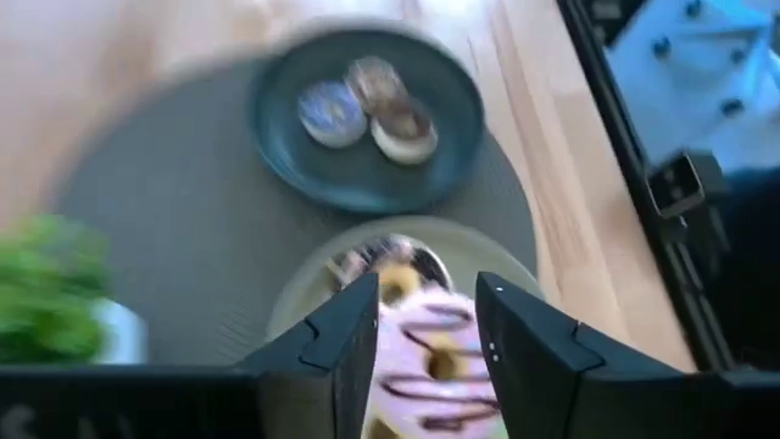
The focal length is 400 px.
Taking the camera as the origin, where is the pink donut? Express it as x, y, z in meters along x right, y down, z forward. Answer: (0.012, 0.055, 0.206)
